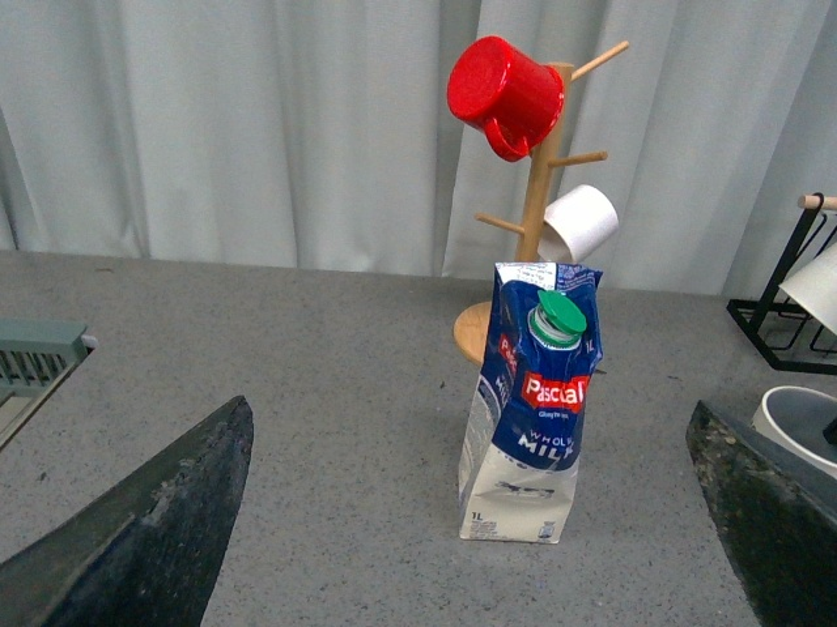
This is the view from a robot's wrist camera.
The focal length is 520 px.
Say whether the arm needs to shift left or right to align with the carton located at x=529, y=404.
Right
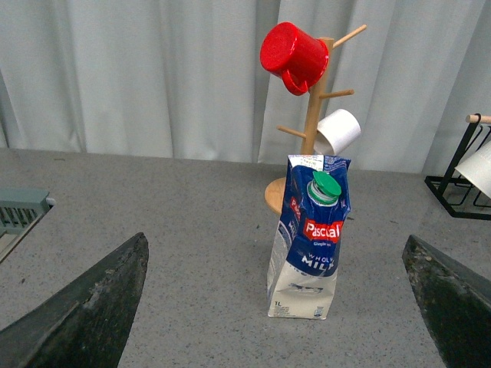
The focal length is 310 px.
Say whether the arm needs to shift left or right to align with the milk located at x=311, y=245.
Right
